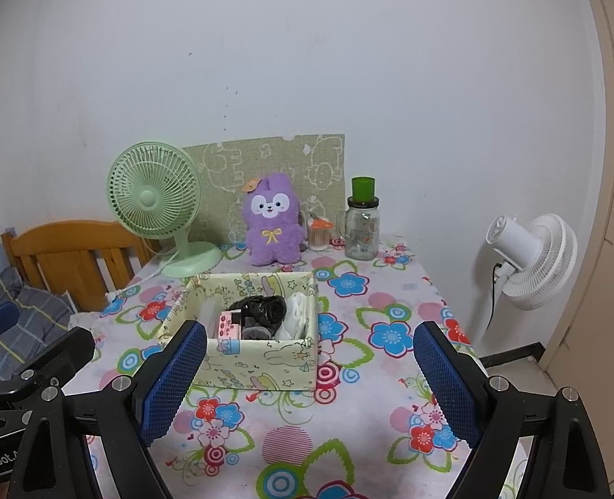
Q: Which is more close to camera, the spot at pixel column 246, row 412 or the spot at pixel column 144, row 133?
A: The spot at pixel column 246, row 412.
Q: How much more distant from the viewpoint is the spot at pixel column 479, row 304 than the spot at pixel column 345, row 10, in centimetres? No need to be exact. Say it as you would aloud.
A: Thirty-seven centimetres.
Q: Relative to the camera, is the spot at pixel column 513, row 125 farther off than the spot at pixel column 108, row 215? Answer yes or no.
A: No.
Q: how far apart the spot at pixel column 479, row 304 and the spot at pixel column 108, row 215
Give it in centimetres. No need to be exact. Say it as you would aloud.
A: One hundred thirty-one centimetres.
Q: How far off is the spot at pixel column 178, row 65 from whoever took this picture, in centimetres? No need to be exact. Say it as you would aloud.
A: Fifty-seven centimetres.
